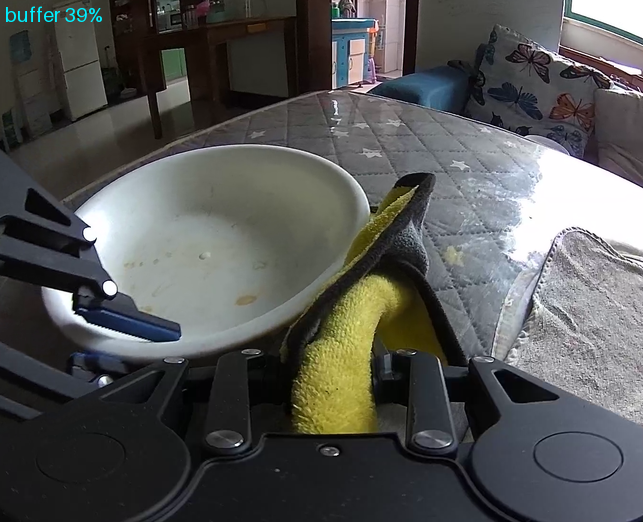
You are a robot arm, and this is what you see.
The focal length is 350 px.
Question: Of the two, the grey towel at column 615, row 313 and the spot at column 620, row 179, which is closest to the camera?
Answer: the grey towel at column 615, row 313

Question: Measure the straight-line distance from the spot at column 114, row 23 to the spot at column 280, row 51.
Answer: 2.72 metres

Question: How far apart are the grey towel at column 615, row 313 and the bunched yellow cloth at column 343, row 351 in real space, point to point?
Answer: 0.23 metres

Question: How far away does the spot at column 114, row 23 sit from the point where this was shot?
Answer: 3.00 metres

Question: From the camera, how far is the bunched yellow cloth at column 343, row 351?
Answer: 0.10 metres

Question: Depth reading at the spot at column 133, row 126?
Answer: 2.61 metres

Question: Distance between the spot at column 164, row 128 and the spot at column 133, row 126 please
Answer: 0.43 metres

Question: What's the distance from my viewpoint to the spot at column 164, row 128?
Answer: 2.48 metres

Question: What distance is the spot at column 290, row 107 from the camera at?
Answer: 0.54 metres

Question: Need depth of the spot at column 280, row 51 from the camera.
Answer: 2.17 metres

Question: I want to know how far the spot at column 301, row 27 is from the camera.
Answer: 2.00 metres

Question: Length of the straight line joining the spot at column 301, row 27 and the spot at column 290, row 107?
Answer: 1.96 metres

